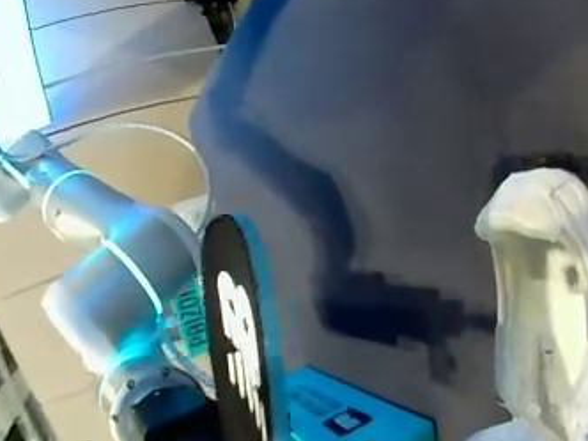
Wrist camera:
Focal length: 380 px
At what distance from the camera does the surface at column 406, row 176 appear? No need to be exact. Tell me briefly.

The surface at column 406, row 176 has a depth from the camera of 0.4 meters.

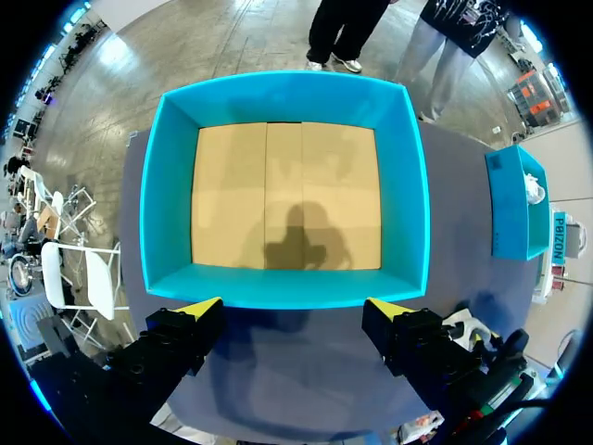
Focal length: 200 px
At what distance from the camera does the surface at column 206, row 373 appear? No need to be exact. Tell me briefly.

The surface at column 206, row 373 has a depth from the camera of 0.3 meters.

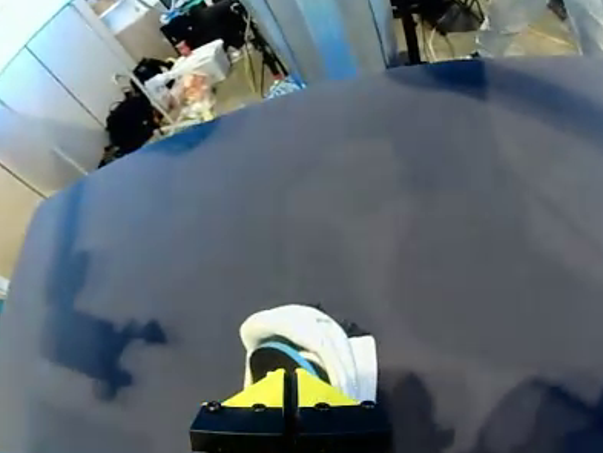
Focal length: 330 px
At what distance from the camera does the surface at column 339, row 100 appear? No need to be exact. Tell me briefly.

The surface at column 339, row 100 has a depth from the camera of 0.4 meters.

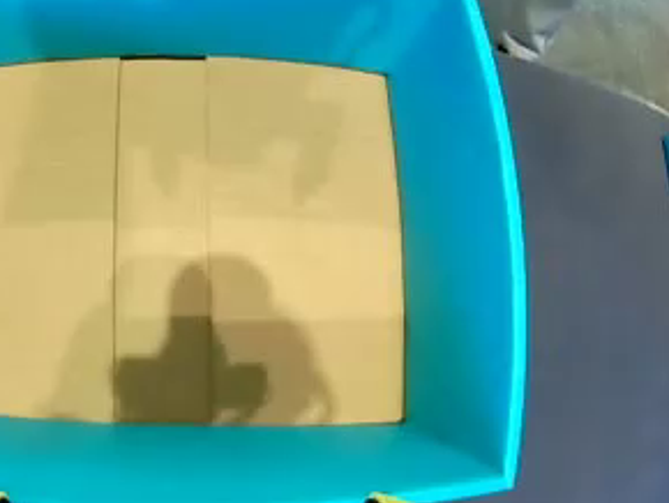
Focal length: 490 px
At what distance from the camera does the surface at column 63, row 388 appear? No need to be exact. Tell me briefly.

The surface at column 63, row 388 has a depth from the camera of 0.3 meters.

